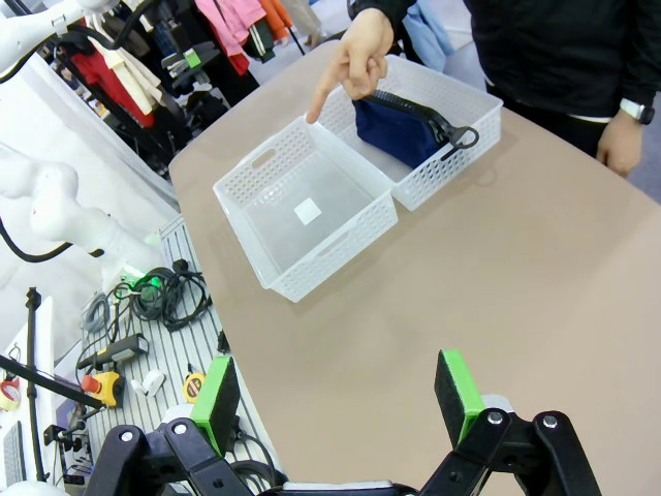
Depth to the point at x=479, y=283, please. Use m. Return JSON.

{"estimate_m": 0.433}

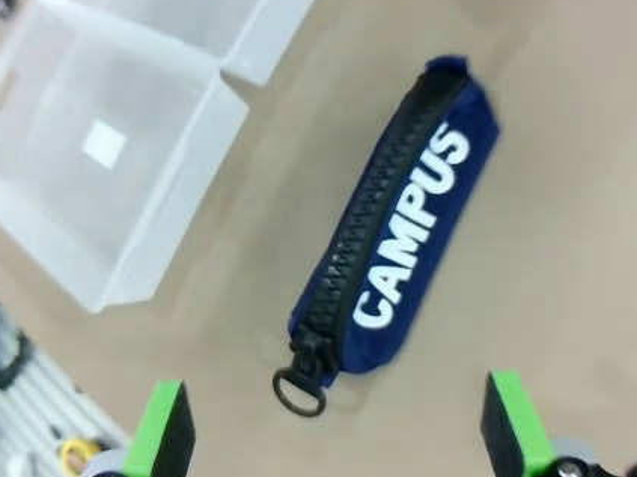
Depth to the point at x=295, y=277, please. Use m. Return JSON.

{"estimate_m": 0.425}

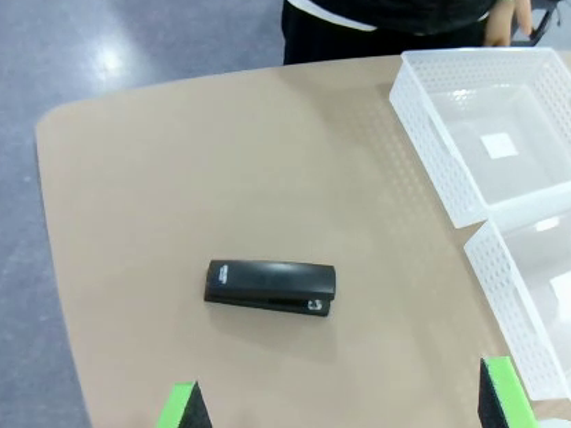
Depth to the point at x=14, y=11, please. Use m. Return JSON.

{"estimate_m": 1.720}

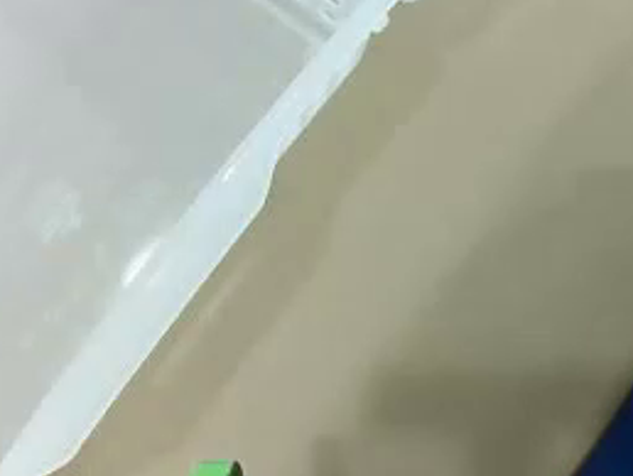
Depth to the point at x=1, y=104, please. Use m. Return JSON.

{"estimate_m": 0.270}

